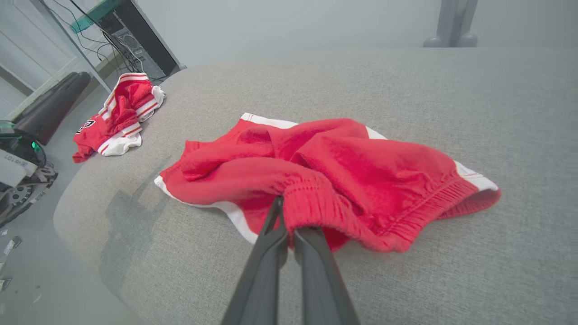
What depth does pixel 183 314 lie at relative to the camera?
0.744 ft

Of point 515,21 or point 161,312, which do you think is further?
point 515,21

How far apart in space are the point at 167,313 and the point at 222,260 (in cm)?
8.3

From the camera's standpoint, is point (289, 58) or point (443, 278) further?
point (289, 58)

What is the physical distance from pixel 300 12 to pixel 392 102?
1.690ft

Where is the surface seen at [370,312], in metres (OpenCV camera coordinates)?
(0.064, 0.101, 0.170)

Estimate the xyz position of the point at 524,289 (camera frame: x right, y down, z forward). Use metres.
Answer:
(0.162, 0.075, 0.143)

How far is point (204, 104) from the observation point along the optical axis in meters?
0.414

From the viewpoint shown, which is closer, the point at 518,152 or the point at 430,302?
the point at 430,302

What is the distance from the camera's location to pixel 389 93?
0.280 meters

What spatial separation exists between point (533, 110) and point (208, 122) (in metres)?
0.413

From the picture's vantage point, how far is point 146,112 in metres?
0.457

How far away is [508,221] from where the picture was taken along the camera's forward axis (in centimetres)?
16.5

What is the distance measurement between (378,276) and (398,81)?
0.249m

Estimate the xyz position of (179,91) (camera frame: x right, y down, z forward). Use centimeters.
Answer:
(-24.4, -20.2, 49.7)

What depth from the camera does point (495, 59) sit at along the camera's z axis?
270mm

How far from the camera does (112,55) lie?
6.346 ft

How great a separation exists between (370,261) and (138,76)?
0.543 meters

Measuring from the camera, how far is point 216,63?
55.2 centimetres

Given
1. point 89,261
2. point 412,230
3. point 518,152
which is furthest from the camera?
point 89,261

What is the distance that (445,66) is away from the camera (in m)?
0.285

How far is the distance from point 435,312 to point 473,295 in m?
0.029

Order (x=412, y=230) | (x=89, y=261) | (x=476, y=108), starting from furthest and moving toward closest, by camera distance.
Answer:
(x=89, y=261), (x=476, y=108), (x=412, y=230)
